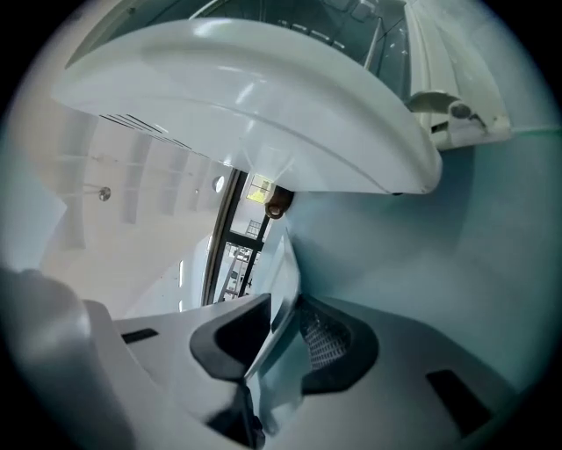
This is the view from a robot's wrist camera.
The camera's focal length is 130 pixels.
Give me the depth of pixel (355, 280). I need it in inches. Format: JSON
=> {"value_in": 3.6}
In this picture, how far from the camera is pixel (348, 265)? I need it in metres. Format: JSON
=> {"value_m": 0.103}
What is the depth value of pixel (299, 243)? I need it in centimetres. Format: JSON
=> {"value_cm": 21.9}
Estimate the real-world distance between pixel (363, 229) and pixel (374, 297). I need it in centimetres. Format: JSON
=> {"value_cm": 5.3}
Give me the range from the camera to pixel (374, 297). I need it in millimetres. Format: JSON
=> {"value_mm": 70}
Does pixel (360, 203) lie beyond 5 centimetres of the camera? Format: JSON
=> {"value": true}
